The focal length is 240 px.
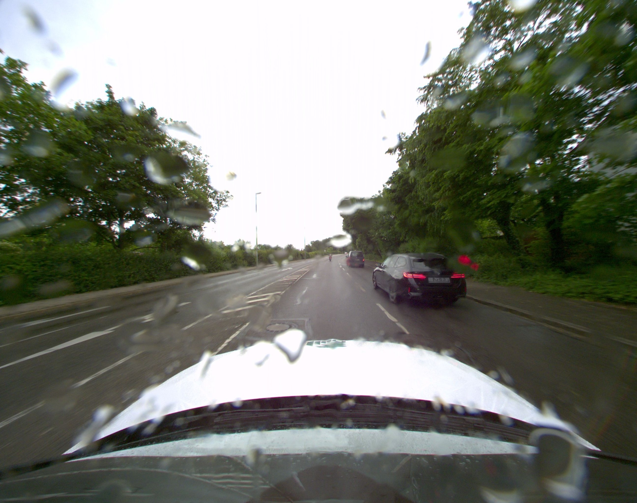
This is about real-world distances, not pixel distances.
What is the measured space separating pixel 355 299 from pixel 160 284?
1304cm

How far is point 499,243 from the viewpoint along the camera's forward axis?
45.2ft

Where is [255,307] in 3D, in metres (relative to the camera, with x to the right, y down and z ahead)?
(-1.96, 1.63, 6.89)

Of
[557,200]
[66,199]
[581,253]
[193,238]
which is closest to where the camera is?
[557,200]

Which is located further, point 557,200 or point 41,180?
point 41,180

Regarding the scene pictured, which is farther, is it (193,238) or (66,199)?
(193,238)

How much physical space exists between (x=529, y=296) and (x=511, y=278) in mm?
2020

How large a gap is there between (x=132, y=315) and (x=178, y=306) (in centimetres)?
112

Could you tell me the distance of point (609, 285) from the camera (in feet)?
19.2

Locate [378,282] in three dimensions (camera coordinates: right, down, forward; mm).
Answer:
(2237, 1277, 9651)

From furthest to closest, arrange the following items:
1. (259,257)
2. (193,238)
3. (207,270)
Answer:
(259,257) → (193,238) → (207,270)

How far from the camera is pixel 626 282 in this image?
556 centimetres

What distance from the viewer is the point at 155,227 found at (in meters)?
17.5

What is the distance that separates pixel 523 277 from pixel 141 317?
12574 mm

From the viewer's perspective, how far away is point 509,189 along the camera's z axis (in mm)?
7649

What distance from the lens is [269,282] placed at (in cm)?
1335

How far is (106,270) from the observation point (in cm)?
1250

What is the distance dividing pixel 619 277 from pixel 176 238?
27.7 metres

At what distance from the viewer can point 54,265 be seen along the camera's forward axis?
10176 millimetres

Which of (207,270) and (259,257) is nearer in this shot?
(207,270)

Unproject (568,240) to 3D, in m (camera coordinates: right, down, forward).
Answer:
(11.46, -0.46, 11.11)

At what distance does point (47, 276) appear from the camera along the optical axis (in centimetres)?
982

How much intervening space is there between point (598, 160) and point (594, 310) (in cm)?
332
